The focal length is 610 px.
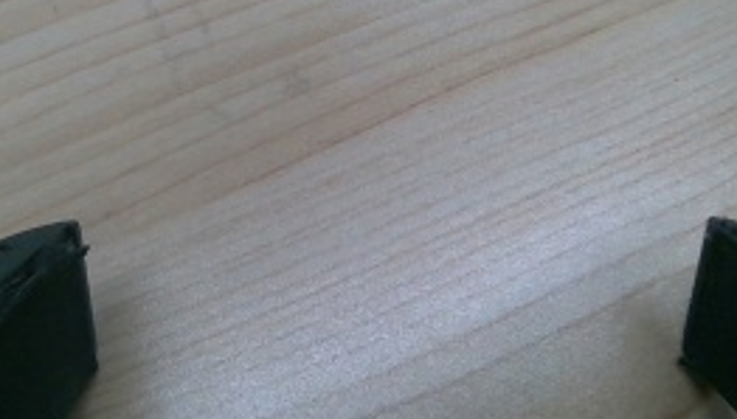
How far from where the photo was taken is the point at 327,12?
0.13 m

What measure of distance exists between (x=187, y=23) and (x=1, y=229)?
0.181 feet

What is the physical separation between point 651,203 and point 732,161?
0.063ft

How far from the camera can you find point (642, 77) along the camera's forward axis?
12.5 centimetres

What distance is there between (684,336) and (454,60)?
0.07m

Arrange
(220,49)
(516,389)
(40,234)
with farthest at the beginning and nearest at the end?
(220,49) > (516,389) > (40,234)

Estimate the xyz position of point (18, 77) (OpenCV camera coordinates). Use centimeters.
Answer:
(-7.1, -2.7, 11.8)

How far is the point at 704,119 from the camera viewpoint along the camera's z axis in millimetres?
121

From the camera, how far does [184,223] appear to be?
10.6 centimetres

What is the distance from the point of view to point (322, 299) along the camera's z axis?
0.10 metres

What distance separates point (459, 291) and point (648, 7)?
78 millimetres

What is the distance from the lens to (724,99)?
0.12 metres

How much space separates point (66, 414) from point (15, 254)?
2.6cm

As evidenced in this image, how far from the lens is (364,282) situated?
4.06 inches

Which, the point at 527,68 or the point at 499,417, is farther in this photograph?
the point at 527,68

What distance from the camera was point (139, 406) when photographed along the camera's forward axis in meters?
0.09

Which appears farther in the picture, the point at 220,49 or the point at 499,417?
the point at 220,49

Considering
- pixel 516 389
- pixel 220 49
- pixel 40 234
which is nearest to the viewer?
pixel 40 234

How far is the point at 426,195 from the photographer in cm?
11.1

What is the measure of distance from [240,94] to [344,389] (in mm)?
60

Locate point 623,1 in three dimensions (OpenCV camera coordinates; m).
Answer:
(0.054, -0.044, 0.134)

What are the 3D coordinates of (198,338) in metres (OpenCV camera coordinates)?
(-0.028, 0.021, 0.097)

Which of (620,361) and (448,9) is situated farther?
(448,9)
